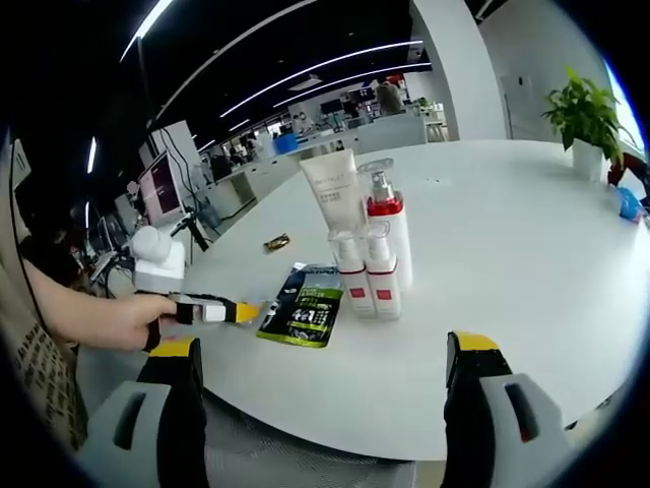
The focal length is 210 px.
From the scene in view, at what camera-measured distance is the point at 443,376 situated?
0.506 ft

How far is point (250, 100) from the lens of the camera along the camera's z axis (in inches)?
165.00

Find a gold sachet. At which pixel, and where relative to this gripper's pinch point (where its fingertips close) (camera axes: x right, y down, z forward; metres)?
(275, 242), offset (-0.127, -0.057, 0.382)

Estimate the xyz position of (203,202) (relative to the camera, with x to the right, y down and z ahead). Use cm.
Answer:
(-220.3, -74.1, 345.0)

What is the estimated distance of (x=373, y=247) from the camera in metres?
0.186

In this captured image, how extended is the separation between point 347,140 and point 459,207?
87.00 inches

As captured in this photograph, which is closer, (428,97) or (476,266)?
(476,266)

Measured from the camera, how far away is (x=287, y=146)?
2706 mm

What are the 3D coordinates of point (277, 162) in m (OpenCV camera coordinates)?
(-0.608, -1.078, 2.665)

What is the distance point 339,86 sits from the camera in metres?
4.421

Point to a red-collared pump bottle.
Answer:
[392,227]

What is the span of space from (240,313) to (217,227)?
12.093 feet

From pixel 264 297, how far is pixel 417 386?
27.9 centimetres

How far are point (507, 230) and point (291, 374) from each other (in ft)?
1.326

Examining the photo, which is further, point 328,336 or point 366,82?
point 366,82

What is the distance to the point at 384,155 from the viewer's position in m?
0.926

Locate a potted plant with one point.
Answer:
(583, 114)

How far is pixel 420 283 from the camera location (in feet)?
0.873

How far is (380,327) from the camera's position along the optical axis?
0.767 feet

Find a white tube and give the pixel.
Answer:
(331,188)

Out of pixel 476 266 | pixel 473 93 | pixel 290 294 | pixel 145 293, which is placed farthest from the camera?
pixel 473 93
